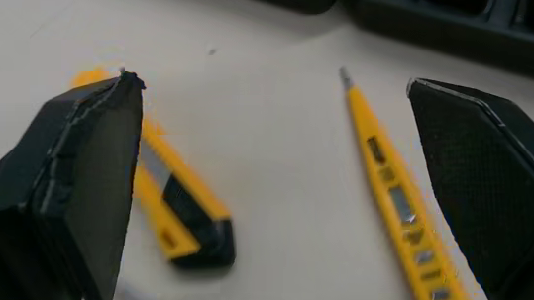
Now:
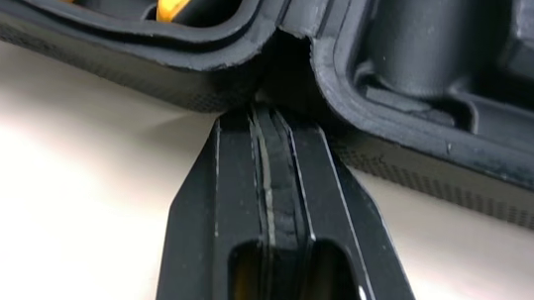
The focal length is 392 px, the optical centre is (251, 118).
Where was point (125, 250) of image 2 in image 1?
[313, 103]
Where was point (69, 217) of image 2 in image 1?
[289, 90]
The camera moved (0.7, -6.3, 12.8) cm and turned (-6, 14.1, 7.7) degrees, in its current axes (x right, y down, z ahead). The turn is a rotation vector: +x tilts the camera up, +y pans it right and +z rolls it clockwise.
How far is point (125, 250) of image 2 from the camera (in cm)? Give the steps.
Same point in image 1: (313, 103)
Lens distortion: small
Without the rotation = (313, 103) rotated by (6, -14.1, -7.7) degrees = (211, 60)
Disparity in y = 60 - 250 = -190 px
Pixels from centre = 60 - 118 = -58 px
Depth = (focal length · move down - pixels from centre · move ahead) / disparity = (392 · (-6.3) - (-58) · 12.8) / (-190) = (-2469.6 - (-742.4)) / (-190) = -1727.2 / (-190) = 9.1 cm
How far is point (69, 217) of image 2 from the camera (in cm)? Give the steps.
Same point in image 1: (289, 90)
Lens distortion: small
Without the rotation = (289, 90) rotated by (6, -14.1, -7.7) degrees = (185, 49)
Disparity in y = 49 - 217 = -168 px
Pixels from centre = 49 - 118 = -69 px
Depth = (focal length · move down - pixels from centre · move ahead) / disparity = (392 · (-6.3) - (-69) · 12.8) / (-168) = (-2469.6 - (-883.2)) / (-168) = -1586.4 / (-168) = 9.4 cm
